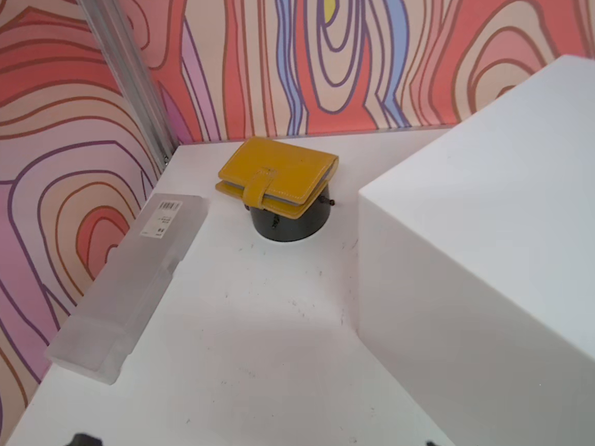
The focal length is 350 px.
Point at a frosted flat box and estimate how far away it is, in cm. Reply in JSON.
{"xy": [129, 282], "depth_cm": 35.1}
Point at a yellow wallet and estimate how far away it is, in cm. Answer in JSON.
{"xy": [276, 178], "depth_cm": 33.3}
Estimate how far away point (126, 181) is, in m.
0.508
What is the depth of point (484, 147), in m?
0.176
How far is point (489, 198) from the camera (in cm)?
15.6
